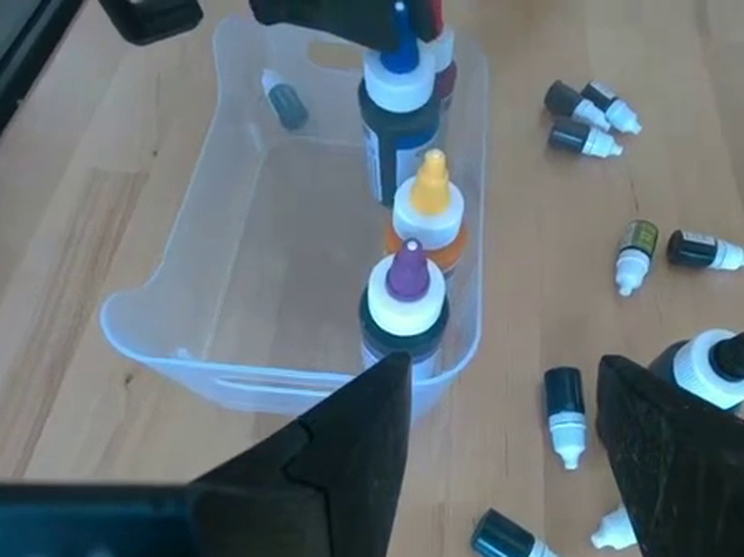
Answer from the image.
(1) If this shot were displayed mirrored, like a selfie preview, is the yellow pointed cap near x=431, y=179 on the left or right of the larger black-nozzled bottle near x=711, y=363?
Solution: Right.
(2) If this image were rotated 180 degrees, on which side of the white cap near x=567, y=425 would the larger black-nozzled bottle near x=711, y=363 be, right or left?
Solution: Left.
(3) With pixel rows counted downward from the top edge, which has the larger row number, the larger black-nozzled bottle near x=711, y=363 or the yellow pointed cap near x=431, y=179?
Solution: The larger black-nozzled bottle.
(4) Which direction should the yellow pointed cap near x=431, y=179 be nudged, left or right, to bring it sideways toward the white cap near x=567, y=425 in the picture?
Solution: Right.
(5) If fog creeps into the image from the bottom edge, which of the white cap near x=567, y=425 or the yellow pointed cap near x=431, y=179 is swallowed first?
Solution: The white cap.
